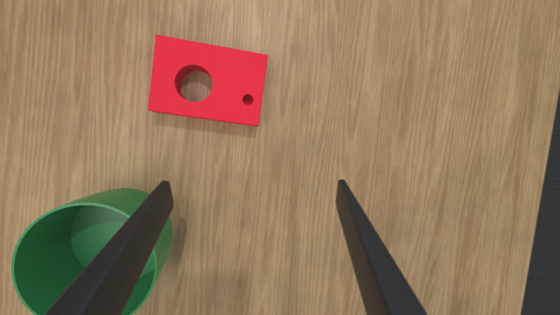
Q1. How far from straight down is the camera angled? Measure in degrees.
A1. 10

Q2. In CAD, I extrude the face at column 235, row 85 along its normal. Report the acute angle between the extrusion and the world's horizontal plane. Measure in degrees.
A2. 90

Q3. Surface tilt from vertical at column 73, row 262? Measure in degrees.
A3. 7

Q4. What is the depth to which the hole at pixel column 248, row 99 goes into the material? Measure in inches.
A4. 0.4

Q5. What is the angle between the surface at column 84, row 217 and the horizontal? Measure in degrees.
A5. 0

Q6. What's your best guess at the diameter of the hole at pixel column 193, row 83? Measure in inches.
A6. 0.9

